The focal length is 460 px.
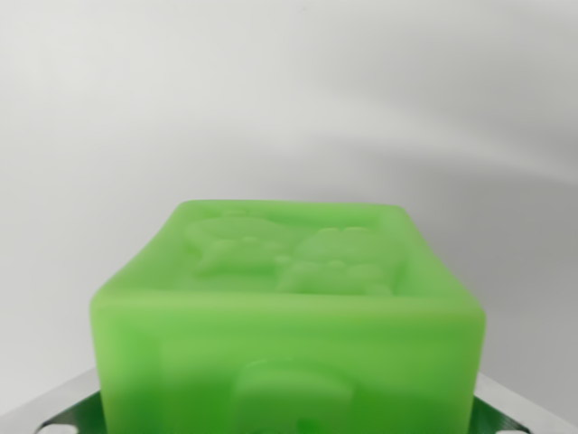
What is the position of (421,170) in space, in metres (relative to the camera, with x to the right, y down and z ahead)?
(0.067, -0.026, 0.247)

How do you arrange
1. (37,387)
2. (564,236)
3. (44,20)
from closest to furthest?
(44,20) < (564,236) < (37,387)

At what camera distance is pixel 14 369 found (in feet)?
0.92

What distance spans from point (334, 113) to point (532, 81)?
10.1 centimetres

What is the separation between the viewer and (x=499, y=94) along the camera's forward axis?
236mm

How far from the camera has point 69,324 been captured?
27.2 cm

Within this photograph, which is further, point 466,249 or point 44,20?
point 466,249

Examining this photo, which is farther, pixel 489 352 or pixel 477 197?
pixel 489 352

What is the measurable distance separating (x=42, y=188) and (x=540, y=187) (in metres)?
0.27

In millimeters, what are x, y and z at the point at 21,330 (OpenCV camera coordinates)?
(-163, 66, 273)

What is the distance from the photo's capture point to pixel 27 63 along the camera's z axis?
9.13 inches

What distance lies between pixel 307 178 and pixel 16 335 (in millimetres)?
197

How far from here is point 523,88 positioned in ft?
0.77

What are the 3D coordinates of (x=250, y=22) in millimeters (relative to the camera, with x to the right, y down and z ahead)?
(-23, -97, 227)

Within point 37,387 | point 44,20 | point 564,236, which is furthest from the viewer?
point 37,387

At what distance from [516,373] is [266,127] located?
0.689 ft

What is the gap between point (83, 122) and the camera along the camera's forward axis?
0.24 metres

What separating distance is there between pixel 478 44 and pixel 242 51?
118mm

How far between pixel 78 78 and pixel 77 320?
13.7 cm

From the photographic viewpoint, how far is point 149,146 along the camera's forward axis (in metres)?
0.24

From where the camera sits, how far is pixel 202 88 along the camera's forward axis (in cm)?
23.5

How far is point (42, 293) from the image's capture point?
266mm

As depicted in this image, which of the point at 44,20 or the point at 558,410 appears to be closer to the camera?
the point at 44,20
